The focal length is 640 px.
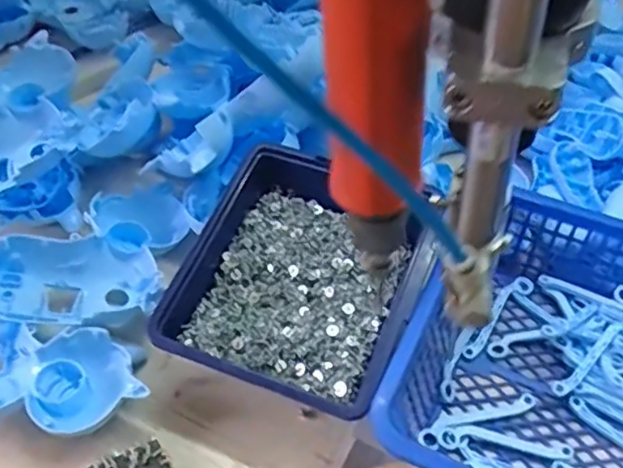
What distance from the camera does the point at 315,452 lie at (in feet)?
1.284

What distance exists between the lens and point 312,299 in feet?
1.394

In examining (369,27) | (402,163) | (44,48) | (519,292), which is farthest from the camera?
(44,48)

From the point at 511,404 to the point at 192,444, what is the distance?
20.2 centimetres

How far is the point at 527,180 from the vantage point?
20.55 inches

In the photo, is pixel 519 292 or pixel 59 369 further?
pixel 519 292

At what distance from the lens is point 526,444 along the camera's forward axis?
1.284 feet

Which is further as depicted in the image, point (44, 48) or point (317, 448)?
point (44, 48)

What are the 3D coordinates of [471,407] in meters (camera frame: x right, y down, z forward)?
(0.101, 0.110, 0.407)

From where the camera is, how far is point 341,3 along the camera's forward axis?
0.594 ft

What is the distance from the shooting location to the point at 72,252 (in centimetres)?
45.6

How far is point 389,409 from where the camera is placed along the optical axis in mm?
354

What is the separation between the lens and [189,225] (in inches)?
18.95

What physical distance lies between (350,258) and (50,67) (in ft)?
0.963

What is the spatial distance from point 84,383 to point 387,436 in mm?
198

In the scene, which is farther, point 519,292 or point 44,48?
point 44,48

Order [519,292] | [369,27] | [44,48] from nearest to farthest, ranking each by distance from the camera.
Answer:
1. [369,27]
2. [519,292]
3. [44,48]

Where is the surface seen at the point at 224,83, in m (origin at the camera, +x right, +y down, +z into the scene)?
(-0.073, -0.127, 0.543)

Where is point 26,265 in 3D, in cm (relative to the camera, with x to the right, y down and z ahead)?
(-19.9, 2.2, 44.8)

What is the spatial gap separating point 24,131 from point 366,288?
0.289 meters

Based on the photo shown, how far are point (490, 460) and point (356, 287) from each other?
0.133 m

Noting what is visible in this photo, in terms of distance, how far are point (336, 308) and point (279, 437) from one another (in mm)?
88

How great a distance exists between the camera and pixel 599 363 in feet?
1.338
